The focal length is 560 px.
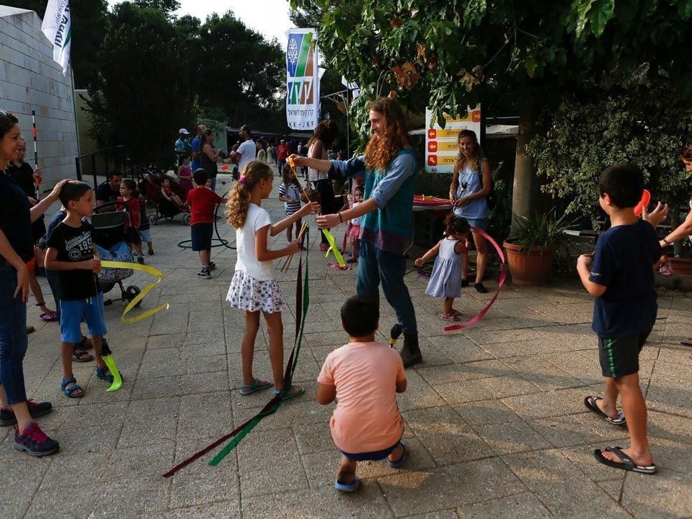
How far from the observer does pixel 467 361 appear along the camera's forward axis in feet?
14.0

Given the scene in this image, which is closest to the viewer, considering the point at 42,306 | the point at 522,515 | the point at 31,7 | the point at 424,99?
the point at 522,515

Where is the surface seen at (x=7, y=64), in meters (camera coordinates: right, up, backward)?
(-6.94, 4.00, -11.38)

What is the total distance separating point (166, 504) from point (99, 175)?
19.6m

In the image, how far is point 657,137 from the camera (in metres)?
5.82

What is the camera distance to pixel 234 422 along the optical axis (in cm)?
340

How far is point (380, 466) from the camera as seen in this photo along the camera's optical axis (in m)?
2.91

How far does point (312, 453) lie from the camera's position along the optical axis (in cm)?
302

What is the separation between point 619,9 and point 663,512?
147 inches

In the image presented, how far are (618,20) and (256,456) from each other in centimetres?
439

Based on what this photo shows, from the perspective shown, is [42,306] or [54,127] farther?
[54,127]

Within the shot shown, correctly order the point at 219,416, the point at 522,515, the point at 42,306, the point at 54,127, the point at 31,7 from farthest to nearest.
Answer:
the point at 31,7
the point at 54,127
the point at 42,306
the point at 219,416
the point at 522,515

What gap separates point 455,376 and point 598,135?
3.69 metres

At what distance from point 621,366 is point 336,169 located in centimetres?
238

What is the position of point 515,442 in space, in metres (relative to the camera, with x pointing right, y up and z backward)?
(0.93, -1.01, -3.09)

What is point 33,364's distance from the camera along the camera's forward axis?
4.44 m

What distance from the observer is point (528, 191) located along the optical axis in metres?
6.92

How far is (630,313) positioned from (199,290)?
16.2 feet

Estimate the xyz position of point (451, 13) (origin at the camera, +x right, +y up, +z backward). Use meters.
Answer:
(1.04, 2.43, -5.52)

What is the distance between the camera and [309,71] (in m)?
10.2

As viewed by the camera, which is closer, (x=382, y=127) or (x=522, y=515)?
(x=522, y=515)

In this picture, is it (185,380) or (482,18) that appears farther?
(482,18)

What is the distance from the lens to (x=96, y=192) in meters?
8.63
